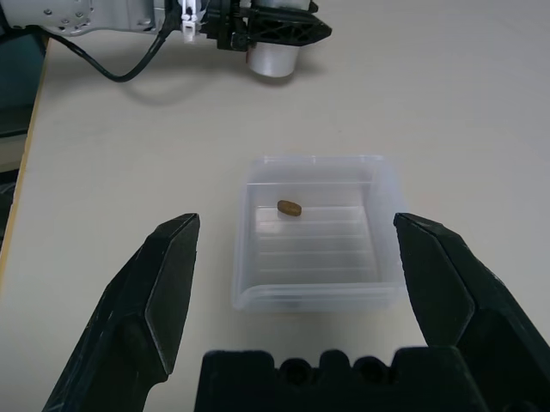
Depth comparison of the point at 191,95 and the point at 271,262: the farther is the point at 191,95.
The distance of the point at 447,290 from the point at 278,72 is about 310 mm.
Out of the point at 132,221 and the point at 278,72, closest to the camera is the point at 132,221.
Of the point at 155,293 and the point at 34,322, the shallower in depth is the point at 155,293.
The distance from the camera to the point at 447,290 comes out to 89 mm.
